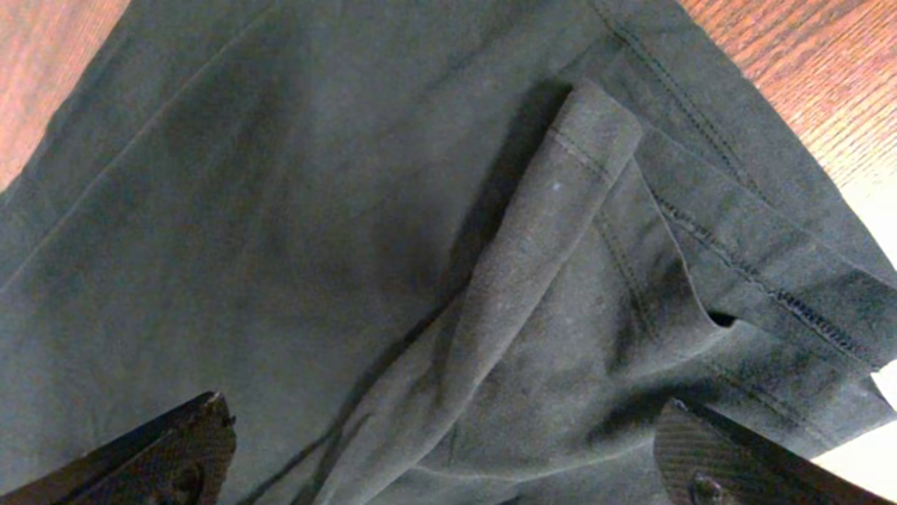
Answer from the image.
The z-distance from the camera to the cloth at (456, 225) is 0.211 meters.
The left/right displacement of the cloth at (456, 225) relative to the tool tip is 0.005 meters right.
